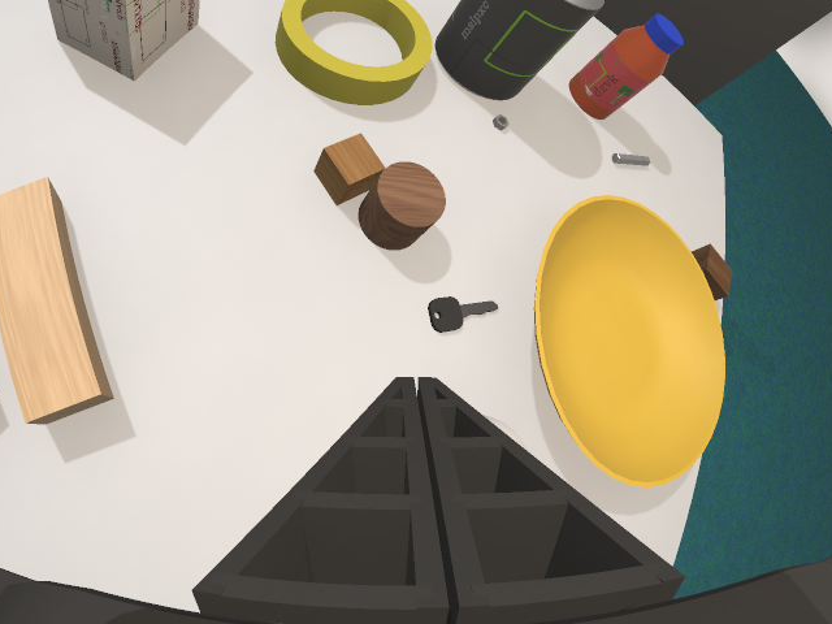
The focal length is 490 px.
estimated depth of the cube near (349, 168) = 23.9 centimetres.
remaining stroke from fingertips to the key near (455, 312) = 14.4 centimetres.
gripper move toward the cylinder near (402, 206) = Left by 0.0 centimetres, up by 3.0 centimetres and forward by 13.3 centimetres.
remaining fingertip advance to the nut near (501, 122) = 24.0 centimetres.
the cube near (349, 168) horizontal offset from tool tip = Left by 2.7 centimetres.
three-part fingertip move to the block near (40, 304) = Left by 15.4 centimetres, up by 0.4 centimetres and forward by 5.5 centimetres.
the roll of tape near (347, 76) fingertip range = 20.8 centimetres.
the key near (455, 312) offset left or right of the gripper = Right by 3.0 centimetres.
